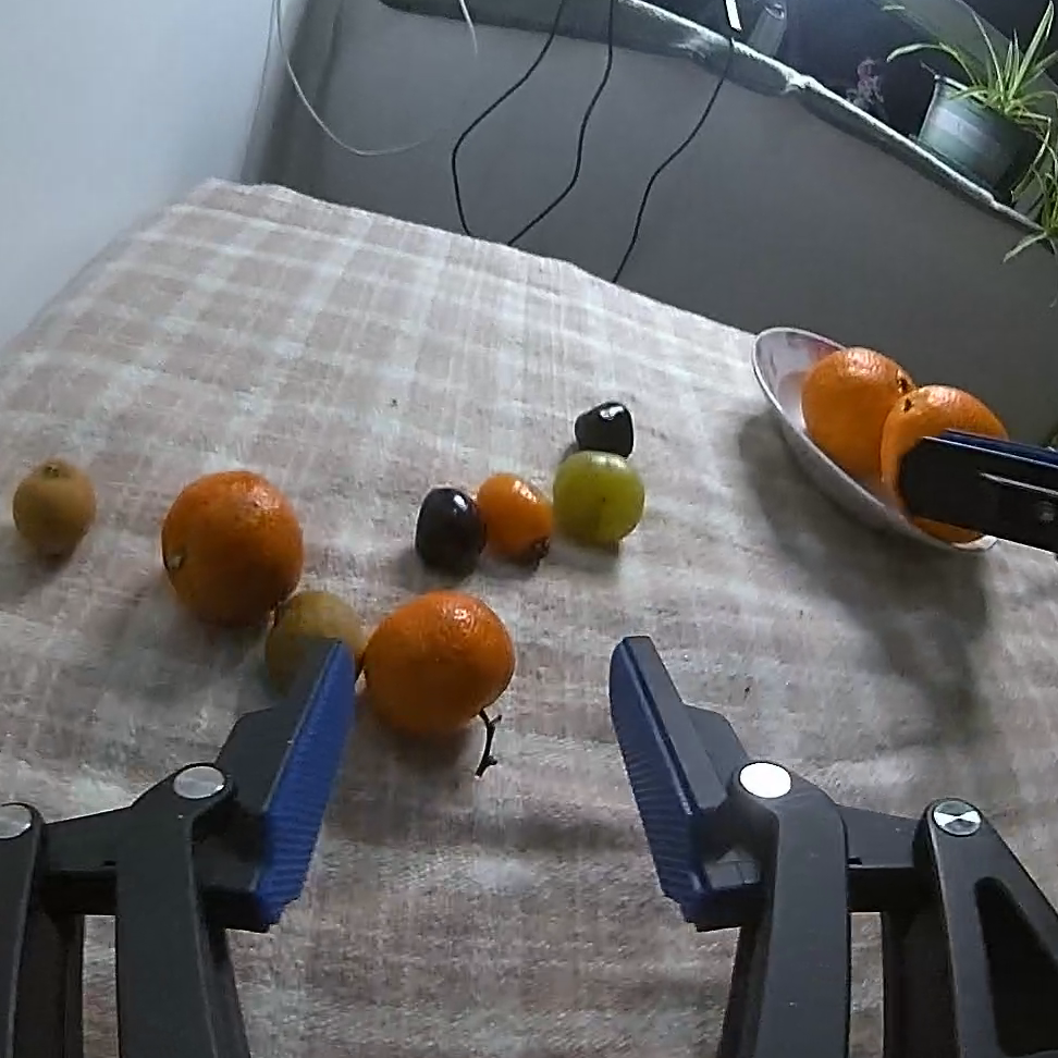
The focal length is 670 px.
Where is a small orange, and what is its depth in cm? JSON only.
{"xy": [434, 660], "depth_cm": 14.8}
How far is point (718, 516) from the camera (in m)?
0.274
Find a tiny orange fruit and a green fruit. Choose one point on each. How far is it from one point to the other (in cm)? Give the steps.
Tiny orange fruit: pixel (514, 516), depth ≈ 21.5 cm
Green fruit: pixel (597, 499), depth ≈ 23.0 cm
Offset in the image plane ≈ 3.0 cm
Depth offset = 23.0 - 21.5 = 1.5 cm
Straight-line distance = √(offset in the image plane² + depth offset²) = √(3.0² + 1.5²) = 3.4 cm
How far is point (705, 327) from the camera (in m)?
0.425
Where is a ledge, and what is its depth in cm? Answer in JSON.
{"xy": [603, 13], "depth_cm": 50.7}
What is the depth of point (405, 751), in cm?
15.8
